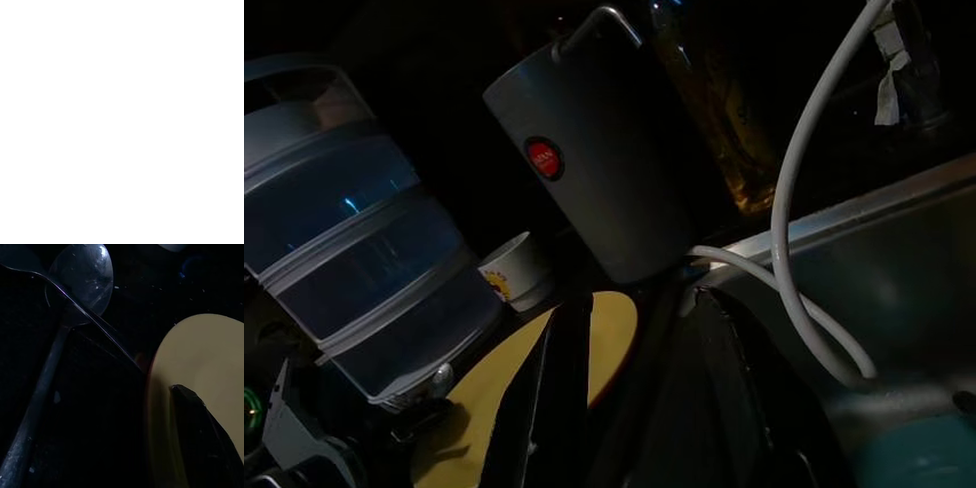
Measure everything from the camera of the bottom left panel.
[request] Is it the surface at [37, 392] or the yellow plate at [232, 381] that's closer to the camera?
A: the surface at [37, 392] B: the yellow plate at [232, 381]
[reply] A
[request] Distance from camera: which is greater, the spoon at [76, 274] or the surface at [31, 325]?
A: the spoon at [76, 274] B: the surface at [31, 325]
[reply] A
[request] How far does the camera sit from the surface at [8, 363]?
A: 4 in B: 2 in
[reply] A
[request] dist the yellow plate at [232, 381] to the spoon at [76, 274]?
A: 2 in B: 3 in C: 5 in D: 1 in
[reply] C
[request] farther from camera: the surface at [215, 332] than the surface at [22, 377]?
A: No B: Yes
[reply] B
[request] how far is it the surface at [96, 262] to the surface at [37, 392]
A: 1 in B: 2 in C: 4 in D: 3 in
[reply] C
